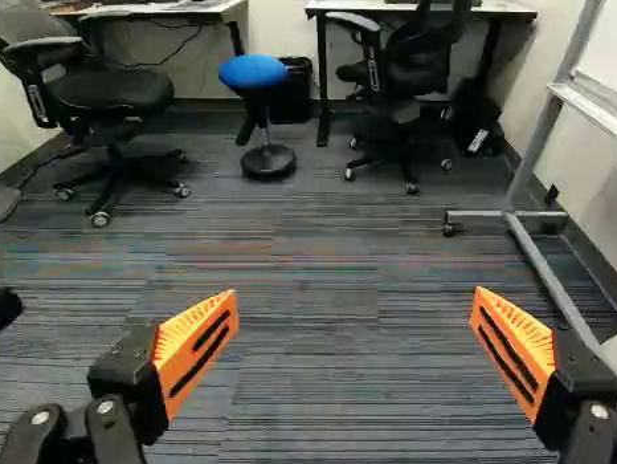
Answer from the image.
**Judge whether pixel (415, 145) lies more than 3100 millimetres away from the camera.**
No.

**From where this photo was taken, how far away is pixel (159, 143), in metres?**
About 2.236 metres.

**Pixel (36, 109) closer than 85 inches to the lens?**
Yes.

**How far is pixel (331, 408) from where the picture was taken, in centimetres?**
About 91.1 centimetres.

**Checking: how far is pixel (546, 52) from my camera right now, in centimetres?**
Roughly 144.0 centimetres from the viewpoint.

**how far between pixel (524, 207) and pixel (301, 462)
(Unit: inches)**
Close to 57.4 inches.

